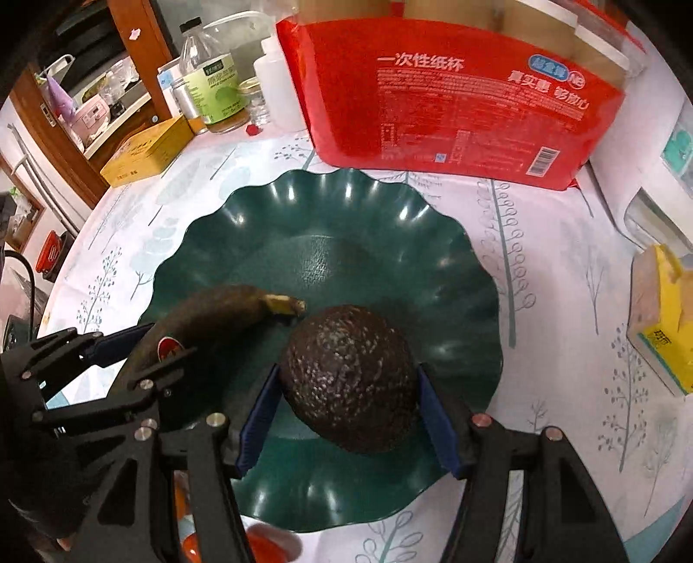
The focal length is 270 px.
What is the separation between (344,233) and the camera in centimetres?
18.6

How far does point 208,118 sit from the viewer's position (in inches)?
10.65

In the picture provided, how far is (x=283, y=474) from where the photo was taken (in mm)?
121

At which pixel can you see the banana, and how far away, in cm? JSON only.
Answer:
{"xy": [216, 312], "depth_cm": 13.7}

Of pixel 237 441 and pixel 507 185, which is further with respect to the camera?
pixel 507 185

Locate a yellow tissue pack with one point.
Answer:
(662,320)

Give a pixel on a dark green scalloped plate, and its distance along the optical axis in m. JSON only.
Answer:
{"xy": [346, 208], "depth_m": 0.186}

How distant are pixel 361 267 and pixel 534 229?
6.17 inches

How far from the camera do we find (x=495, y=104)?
127 mm

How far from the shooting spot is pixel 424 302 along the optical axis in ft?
0.506

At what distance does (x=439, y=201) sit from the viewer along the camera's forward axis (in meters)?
0.200

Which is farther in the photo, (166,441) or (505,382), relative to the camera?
(505,382)

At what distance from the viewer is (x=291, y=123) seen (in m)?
0.260

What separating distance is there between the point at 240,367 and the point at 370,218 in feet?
0.438

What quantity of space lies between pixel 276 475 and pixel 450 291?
0.148m

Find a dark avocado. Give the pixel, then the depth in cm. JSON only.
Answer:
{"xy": [351, 376], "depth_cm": 9.1}

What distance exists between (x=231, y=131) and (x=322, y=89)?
238mm

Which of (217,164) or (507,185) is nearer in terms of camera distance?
(507,185)

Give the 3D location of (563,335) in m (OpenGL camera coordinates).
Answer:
(0.155, -0.027, -0.142)

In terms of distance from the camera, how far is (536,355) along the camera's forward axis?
14.1 centimetres

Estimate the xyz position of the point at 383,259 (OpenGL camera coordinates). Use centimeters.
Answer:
(2.4, 2.5, -17.3)
